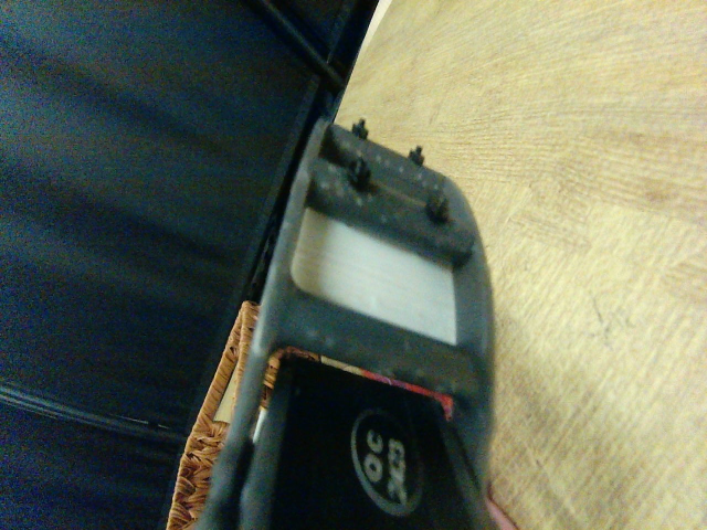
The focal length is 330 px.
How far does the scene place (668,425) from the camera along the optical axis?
0.08 m

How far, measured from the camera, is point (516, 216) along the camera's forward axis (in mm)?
151

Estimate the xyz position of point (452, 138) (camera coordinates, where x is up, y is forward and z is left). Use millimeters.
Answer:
(70, 223, -86)

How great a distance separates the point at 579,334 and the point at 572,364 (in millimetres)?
11

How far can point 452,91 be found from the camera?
9.72 inches

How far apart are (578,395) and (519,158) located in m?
0.11

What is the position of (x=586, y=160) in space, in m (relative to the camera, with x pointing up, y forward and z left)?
(0.032, 0.132, -0.106)

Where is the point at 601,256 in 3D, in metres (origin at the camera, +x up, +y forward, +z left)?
(-0.006, 0.114, -0.097)

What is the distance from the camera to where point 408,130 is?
289 millimetres

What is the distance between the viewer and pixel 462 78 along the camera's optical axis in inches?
9.42

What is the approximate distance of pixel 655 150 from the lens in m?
0.11

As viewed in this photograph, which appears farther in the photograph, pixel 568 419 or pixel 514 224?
pixel 514 224

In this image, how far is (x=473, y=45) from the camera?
9.56 inches

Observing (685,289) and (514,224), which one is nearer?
(685,289)

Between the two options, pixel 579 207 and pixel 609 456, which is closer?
pixel 609 456

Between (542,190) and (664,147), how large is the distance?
1.67 inches

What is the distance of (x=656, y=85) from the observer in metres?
0.12

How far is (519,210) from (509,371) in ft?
0.24

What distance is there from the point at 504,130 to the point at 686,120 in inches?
3.22

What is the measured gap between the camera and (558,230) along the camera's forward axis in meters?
0.13
